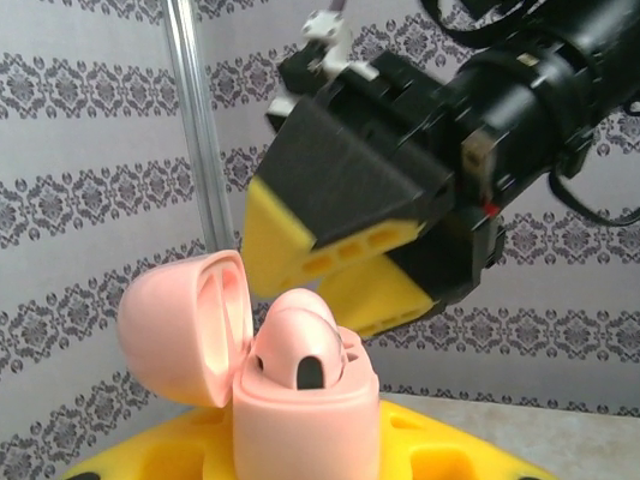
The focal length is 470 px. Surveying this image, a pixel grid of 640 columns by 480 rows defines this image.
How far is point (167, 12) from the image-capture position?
2.366ft

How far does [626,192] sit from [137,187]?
631 mm

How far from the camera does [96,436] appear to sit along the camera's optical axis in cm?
58.3

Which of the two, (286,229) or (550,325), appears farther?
(550,325)

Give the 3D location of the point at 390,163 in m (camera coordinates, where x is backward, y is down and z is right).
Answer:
(-0.150, -0.024, 0.022)

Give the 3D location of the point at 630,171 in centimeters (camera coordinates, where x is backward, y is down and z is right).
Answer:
(-56.1, -8.0, 36.3)

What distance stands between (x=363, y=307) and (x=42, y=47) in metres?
0.535

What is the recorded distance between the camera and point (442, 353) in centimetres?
70.9

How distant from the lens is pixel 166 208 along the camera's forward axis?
71.6 cm

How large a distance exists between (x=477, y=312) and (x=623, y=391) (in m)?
0.207

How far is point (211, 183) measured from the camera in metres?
0.777

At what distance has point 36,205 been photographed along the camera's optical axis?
0.527m

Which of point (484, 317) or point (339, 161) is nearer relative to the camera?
point (339, 161)

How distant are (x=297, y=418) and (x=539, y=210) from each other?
625mm

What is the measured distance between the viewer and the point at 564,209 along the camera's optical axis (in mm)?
598

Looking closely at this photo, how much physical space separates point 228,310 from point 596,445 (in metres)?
0.585

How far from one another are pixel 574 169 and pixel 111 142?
0.585 meters

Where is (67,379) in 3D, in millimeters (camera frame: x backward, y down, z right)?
(-550, 168, -304)

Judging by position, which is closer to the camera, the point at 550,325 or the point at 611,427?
the point at 611,427

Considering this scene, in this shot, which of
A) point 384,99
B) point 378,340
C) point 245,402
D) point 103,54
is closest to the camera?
point 245,402

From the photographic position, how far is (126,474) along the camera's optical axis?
0.199ft

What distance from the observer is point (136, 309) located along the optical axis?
6.4 centimetres

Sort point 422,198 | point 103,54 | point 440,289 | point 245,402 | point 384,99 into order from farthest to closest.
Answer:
point 103,54 > point 440,289 > point 384,99 > point 422,198 > point 245,402
